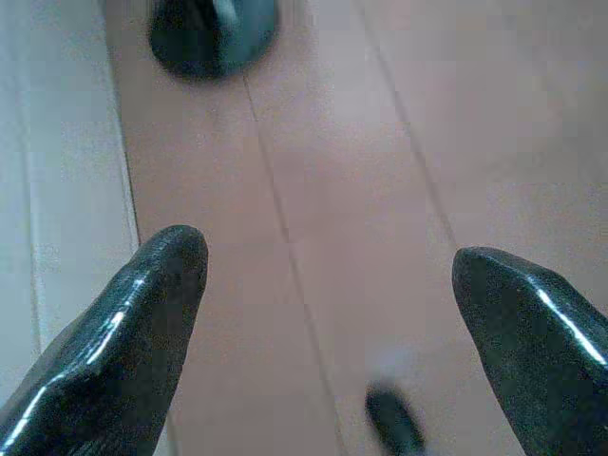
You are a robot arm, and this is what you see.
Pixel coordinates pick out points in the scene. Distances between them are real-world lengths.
Going straight from the spot at pixel x=199, y=285 to the spot at pixel x=520, y=332 covers 7.1 cm.
In terms of distance to the camera, between the spot at pixel x=62, y=156 and the spot at pixel x=159, y=129 the larger belongs to the spot at pixel x=159, y=129.
The spot at pixel x=520, y=332 has a depth from the camera of 7.3 cm.
The vector from the spot at pixel x=302, y=337 to the spot at pixel x=441, y=211 has a length of 34.5 cm.
